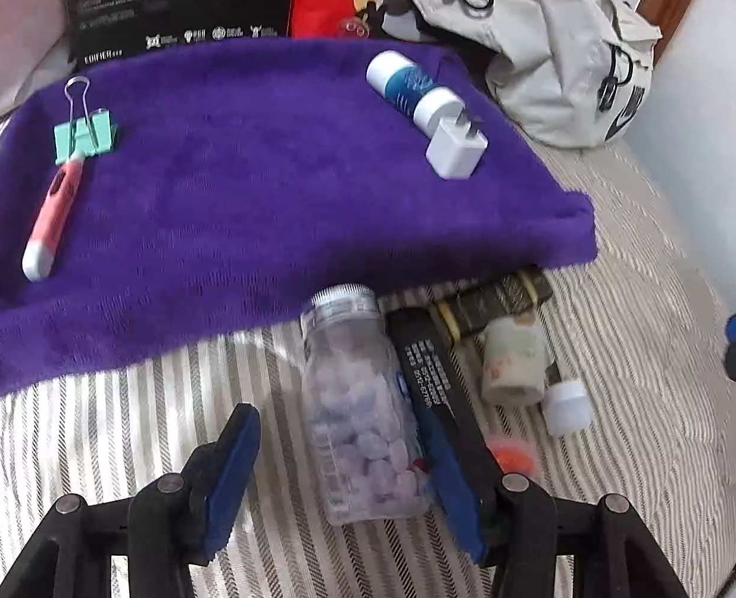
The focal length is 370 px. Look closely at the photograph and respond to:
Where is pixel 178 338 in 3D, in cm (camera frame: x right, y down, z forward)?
(-7.3, 1.5, 12.8)

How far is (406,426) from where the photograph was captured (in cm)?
11.8

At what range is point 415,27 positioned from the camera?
0.934 feet

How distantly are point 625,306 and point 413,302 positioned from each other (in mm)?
170

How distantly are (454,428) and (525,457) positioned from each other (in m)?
0.053

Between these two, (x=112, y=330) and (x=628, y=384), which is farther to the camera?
(x=628, y=384)

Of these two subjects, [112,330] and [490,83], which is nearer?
[112,330]

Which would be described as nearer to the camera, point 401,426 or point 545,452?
point 401,426

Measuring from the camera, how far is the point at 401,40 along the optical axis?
29.6 cm

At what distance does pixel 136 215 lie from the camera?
15.6 centimetres

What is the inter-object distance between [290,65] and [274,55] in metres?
0.016

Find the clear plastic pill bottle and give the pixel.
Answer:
(364, 412)

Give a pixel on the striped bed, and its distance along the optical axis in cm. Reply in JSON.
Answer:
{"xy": [49, 472], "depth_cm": 9.3}

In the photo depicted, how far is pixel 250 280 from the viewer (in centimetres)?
12.0

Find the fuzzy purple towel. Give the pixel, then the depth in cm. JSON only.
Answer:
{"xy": [257, 192], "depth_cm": 17.9}

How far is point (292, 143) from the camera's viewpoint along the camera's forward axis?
0.670 ft

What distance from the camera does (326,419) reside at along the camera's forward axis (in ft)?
0.386

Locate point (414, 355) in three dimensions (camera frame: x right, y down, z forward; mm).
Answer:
(18, 22, 142)

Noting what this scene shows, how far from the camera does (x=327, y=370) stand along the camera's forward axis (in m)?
0.123

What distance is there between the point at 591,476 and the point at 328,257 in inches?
6.60
